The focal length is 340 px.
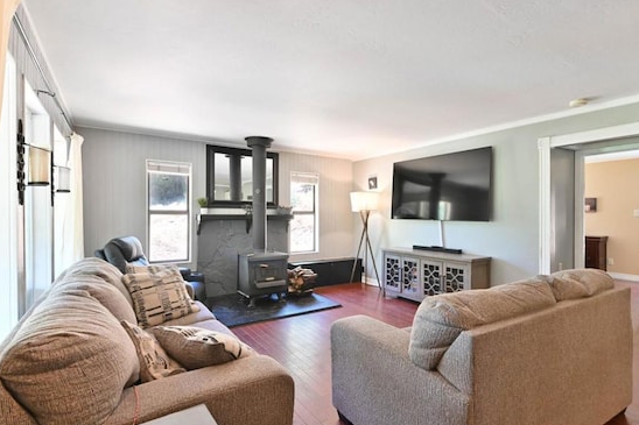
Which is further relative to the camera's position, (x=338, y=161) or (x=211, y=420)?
(x=338, y=161)

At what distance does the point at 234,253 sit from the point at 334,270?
187 centimetres

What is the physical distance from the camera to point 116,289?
2.17m

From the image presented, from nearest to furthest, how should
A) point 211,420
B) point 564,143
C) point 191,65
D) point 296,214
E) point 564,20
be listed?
point 211,420, point 564,20, point 191,65, point 564,143, point 296,214

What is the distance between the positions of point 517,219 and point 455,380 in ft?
11.0

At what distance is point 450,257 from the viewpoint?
14.5ft

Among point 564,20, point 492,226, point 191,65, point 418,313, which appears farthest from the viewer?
point 492,226

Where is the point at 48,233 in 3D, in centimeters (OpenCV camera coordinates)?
(-212, 17, 267)

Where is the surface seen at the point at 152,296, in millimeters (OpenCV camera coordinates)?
(-1276, 644, 2586)

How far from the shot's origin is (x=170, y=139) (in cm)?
492

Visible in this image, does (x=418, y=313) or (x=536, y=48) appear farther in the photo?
(x=536, y=48)

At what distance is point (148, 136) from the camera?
478cm

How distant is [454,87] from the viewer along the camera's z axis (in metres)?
3.03

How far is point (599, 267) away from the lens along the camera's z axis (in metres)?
6.60

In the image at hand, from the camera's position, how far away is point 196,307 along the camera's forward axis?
9.31ft

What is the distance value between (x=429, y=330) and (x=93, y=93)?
349 cm

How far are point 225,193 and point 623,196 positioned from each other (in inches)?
287

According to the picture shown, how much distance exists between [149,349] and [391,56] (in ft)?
7.60

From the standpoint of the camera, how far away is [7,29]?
1.20m

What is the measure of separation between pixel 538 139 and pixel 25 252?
4.81 meters

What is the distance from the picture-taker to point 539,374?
1534 millimetres

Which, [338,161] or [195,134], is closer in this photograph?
[195,134]

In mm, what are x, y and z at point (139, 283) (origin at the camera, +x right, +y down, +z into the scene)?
(-1389, 551, 2617)
